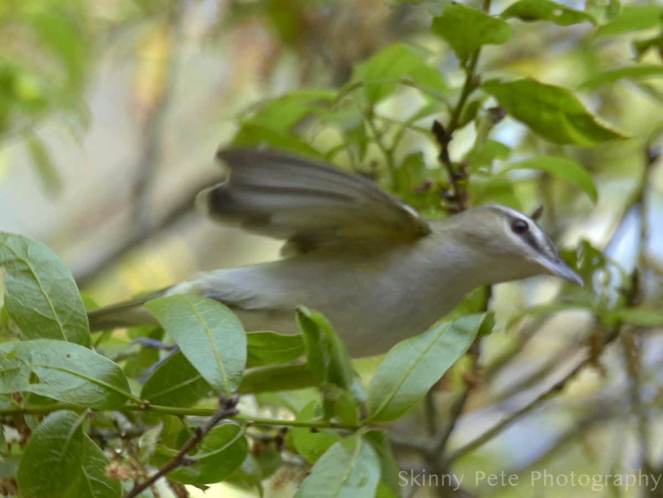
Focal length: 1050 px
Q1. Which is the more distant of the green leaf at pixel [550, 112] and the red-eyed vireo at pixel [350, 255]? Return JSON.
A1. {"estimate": "red-eyed vireo"}

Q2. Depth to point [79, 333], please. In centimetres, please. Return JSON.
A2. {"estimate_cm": 22.3}

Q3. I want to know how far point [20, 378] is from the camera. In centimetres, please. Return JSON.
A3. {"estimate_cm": 20.9}

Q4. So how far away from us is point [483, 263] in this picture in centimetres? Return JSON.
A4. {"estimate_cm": 29.8}

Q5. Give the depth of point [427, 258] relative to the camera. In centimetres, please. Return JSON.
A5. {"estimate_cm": 29.6}

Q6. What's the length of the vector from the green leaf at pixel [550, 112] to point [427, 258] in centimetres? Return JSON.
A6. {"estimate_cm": 5.7}

